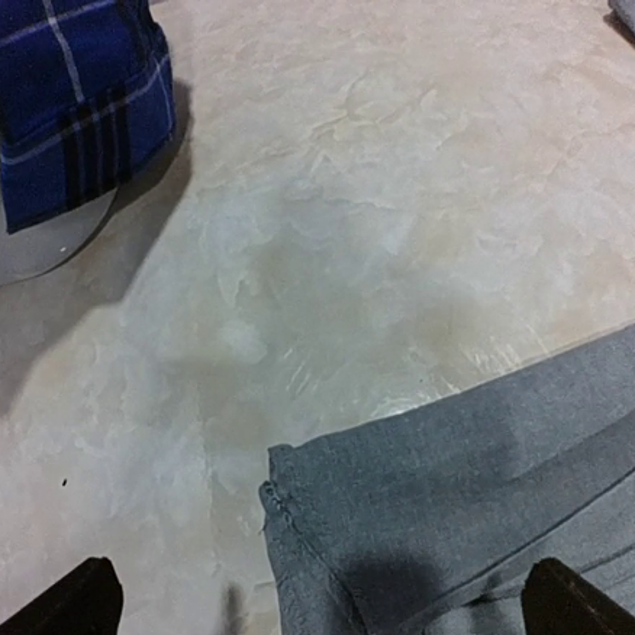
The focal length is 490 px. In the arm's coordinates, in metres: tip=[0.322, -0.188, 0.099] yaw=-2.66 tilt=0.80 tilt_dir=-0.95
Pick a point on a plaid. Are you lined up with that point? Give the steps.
Plaid: at (70, 73)
Going straight down, the gripper lands at: (353, 561)
Gap right in the image ≈ -0.096 m
Gap up in the image ≈ 0.166 m
Image right, in the arm's axes = (cos(yaw), sin(yaw)) = (cos(-2.66), sin(-2.66)) = (-0.886, -0.463)
Image up, in the arm's axes = (-sin(yaw), cos(yaw)) = (0.463, -0.886)
Move = gap right · image right + gap up · image up = -0.096 · (-0.886, -0.463) + 0.166 · (0.463, -0.886) = (0.162, -0.103) m
Target = tip + move = (0.322, -0.188) + (0.162, -0.103) = (0.484, -0.291) m
Length of the move = √(0.162² + (-0.103)²) = 0.192 m
Lined up (within 0.02 m)? 0.192 ≥ 0.02, so no
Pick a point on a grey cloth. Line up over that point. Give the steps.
Grey cloth: at (624, 457)
Going straight down, the gripper lands at: (353, 561)
Gap right in the image ≈ 0.113 m
Gap up in the image ≈ 0.033 m
Image right, in the arm's axes = (cos(yaw), sin(yaw)) = (cos(-2.66), sin(-2.66)) = (-0.886, -0.463)
Image up, in the arm's axes = (-sin(yaw), cos(yaw)) = (0.463, -0.886)
Move = gap right · image right + gap up · image up = 0.113 · (-0.886, -0.463) + 0.033 · (0.463, -0.886) = (-0.085, -0.082) m
Target = tip + move = (0.322, -0.188) + (-0.085, -0.082) = (0.237, -0.270) m
Length of the move = √((-0.085)² + (-0.082)²) = 0.118 m
Lined up already (within 0.02 m)? 0.118 ≥ 0.02, so no
